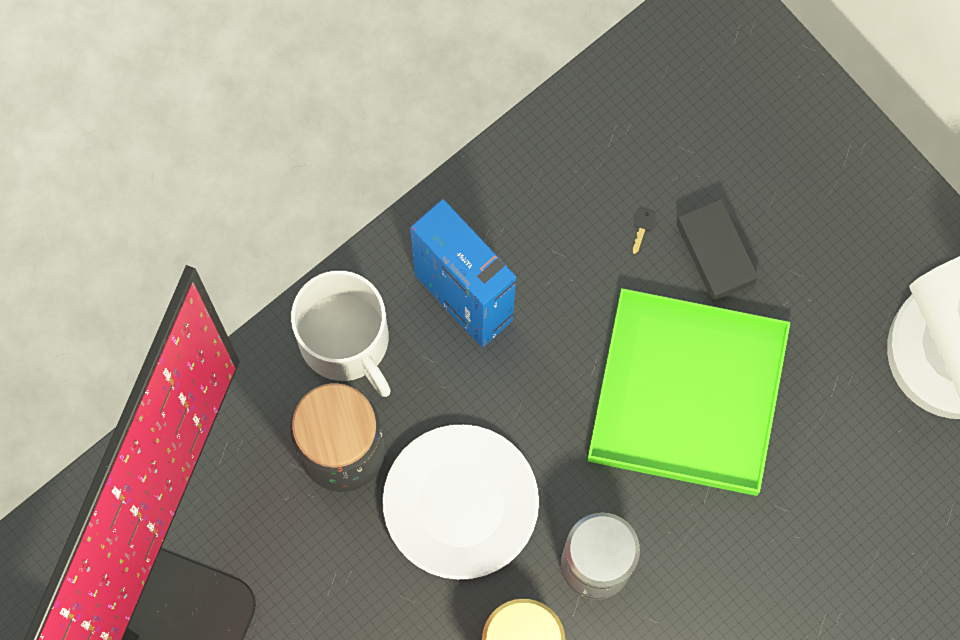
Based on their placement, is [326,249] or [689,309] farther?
[326,249]

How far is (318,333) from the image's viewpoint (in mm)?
2249

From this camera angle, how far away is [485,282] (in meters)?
2.078

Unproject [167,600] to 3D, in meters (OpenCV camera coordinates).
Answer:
(-0.291, 0.261, 2.187)

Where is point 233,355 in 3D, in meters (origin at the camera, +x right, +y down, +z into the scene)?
(-0.216, 0.031, 2.057)

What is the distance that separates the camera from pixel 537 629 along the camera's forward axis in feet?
6.833

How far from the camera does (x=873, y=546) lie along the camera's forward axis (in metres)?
2.210

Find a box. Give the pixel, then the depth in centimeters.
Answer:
(463, 273), 208.0 centimeters

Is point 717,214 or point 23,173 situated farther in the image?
point 23,173

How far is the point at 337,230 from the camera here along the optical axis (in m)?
3.210

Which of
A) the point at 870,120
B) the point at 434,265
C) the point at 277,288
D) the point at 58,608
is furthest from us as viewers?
the point at 277,288

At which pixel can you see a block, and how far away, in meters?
(717, 250), 2.246 meters

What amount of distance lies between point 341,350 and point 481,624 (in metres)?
0.293

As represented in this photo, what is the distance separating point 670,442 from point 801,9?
540 millimetres

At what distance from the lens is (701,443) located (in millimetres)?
2228

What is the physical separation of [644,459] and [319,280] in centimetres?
35.1

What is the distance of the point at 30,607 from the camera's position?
2.195 metres

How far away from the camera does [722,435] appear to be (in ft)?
7.316

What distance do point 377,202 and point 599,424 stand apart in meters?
1.052
